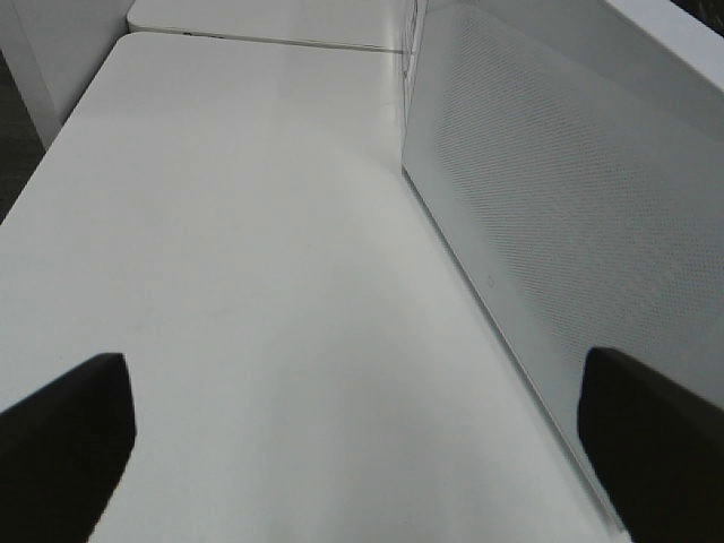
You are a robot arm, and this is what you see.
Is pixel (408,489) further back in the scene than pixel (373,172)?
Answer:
no
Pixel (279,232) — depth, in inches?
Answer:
approx. 18.9 inches
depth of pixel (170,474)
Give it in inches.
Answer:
approx. 13.5 inches
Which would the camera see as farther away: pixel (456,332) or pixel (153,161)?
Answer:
pixel (153,161)
